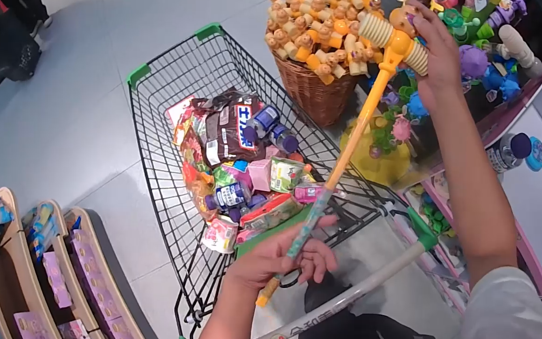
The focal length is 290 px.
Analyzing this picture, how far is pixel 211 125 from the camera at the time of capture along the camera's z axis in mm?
921

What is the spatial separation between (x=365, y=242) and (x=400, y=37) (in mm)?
1069

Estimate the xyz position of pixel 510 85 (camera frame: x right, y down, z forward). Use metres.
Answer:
(0.468, -0.151, 0.397)

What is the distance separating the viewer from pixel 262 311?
1.29 meters

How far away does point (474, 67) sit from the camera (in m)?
0.37

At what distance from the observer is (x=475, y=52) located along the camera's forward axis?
0.36 meters

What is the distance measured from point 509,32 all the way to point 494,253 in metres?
0.35

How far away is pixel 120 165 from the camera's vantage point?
1.60 m

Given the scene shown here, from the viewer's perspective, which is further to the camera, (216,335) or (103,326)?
(103,326)

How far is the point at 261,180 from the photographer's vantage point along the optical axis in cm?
84.4

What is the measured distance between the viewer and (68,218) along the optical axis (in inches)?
49.40

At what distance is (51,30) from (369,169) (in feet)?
8.93

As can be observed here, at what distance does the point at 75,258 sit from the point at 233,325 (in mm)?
1198

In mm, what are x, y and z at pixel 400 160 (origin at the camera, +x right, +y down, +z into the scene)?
(627, -33, 1292)

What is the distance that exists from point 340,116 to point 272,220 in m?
0.73

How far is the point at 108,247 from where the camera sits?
1367 millimetres

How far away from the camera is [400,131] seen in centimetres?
76.4

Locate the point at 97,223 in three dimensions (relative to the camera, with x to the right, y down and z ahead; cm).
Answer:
(-97.8, 32.6, 139.8)

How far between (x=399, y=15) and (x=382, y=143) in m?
0.93
